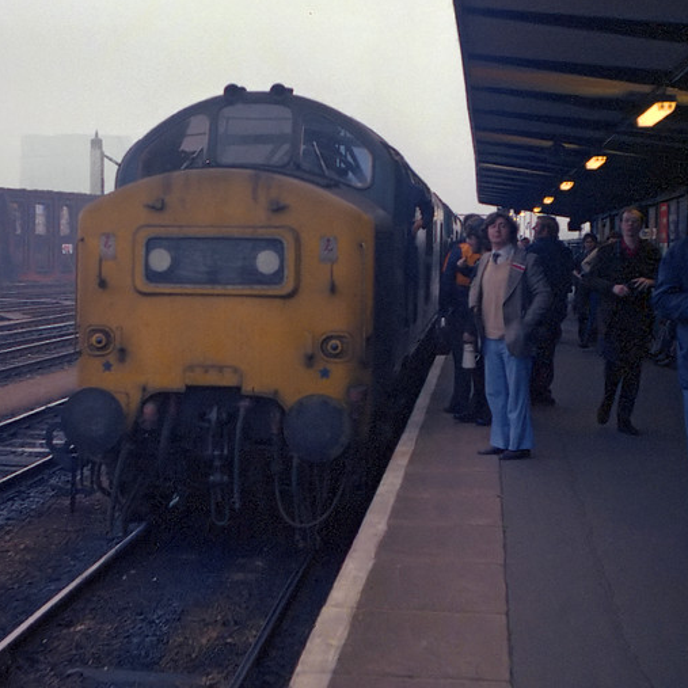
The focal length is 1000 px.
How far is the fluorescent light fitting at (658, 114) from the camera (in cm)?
973.4
